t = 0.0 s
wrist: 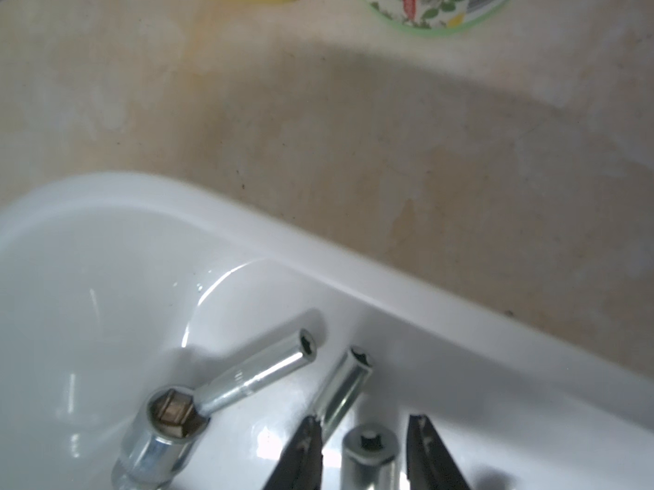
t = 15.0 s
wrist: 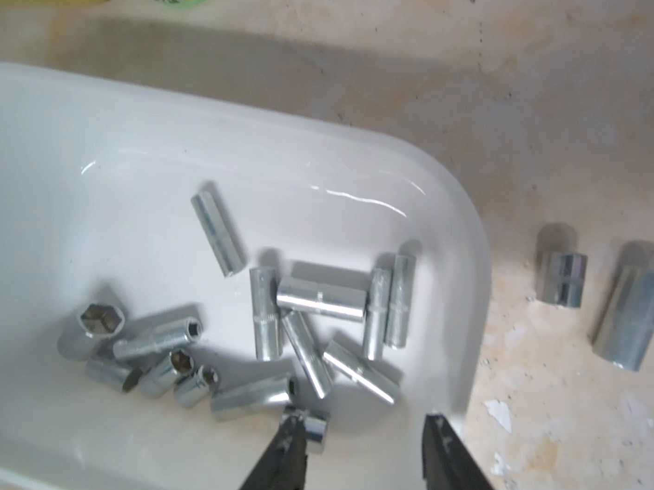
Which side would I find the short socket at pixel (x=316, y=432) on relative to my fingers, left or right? Left
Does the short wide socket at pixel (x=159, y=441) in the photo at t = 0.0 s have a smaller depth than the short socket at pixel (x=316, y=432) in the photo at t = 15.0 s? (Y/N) Y
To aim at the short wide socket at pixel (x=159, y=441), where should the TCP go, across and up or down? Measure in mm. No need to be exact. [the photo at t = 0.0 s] 65 mm to the left, 10 mm down
